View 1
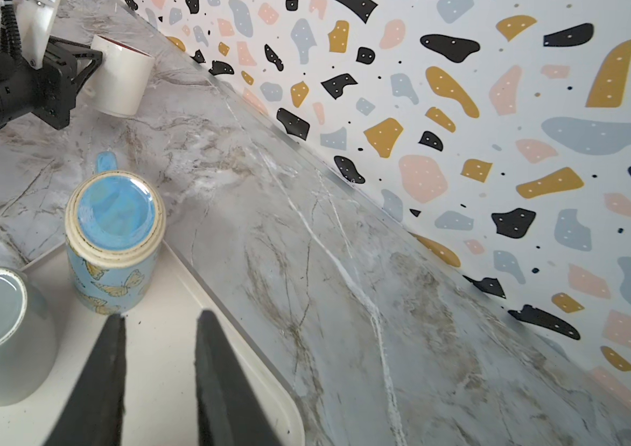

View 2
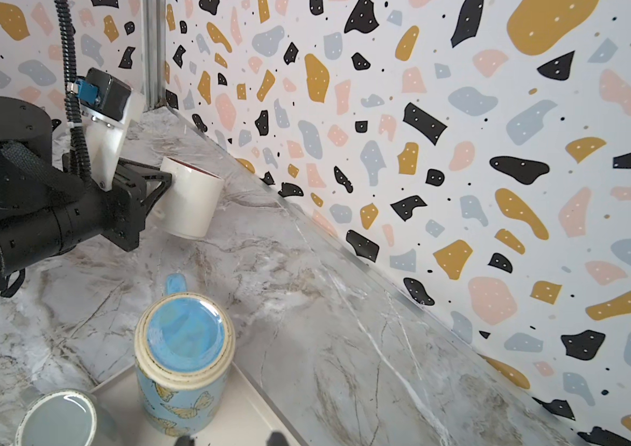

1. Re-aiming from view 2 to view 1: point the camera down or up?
Down
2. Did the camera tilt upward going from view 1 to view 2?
Yes
